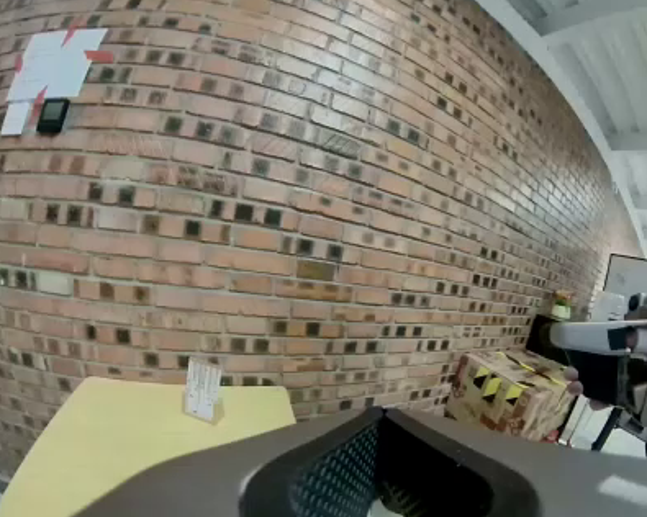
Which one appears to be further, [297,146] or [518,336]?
[518,336]

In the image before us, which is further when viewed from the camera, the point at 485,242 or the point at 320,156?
the point at 485,242

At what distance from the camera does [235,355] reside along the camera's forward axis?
682 millimetres

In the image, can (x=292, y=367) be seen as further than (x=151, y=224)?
Yes

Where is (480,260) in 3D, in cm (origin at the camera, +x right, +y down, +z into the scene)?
(65.5, -0.4, 90.7)

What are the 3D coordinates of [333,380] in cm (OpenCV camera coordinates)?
(2.2, 41.2, 78.0)

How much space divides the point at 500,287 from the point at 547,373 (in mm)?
491

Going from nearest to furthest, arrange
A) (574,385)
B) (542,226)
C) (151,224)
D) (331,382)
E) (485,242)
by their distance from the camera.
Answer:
(574,385) → (151,224) → (331,382) → (485,242) → (542,226)

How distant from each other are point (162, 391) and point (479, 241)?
3.978 feet

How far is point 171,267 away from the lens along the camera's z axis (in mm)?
616

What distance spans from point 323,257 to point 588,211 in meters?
2.08

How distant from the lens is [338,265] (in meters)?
0.74

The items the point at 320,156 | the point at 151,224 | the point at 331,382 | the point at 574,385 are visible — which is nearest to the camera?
the point at 574,385

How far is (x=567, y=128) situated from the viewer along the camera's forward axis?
102.7 centimetres

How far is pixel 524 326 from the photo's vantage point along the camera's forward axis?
1.09 meters

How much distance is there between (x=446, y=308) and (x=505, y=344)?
579mm

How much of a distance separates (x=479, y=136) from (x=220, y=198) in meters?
0.95

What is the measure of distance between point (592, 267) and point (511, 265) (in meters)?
1.43

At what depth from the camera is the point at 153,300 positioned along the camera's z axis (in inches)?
23.99

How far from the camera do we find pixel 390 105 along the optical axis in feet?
2.35

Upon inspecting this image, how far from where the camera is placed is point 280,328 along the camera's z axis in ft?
2.34

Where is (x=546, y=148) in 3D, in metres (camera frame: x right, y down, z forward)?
(1.162, -0.660, 0.972)

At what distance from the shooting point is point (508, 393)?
0.68m
